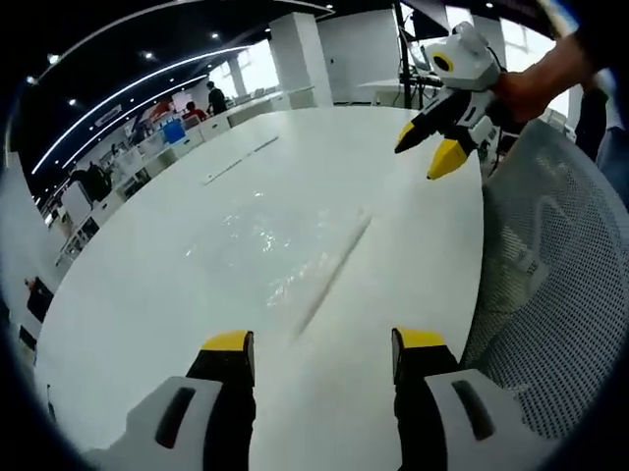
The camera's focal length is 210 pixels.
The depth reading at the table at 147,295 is 24 cm.
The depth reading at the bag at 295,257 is 24 cm.
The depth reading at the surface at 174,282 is 25 cm.
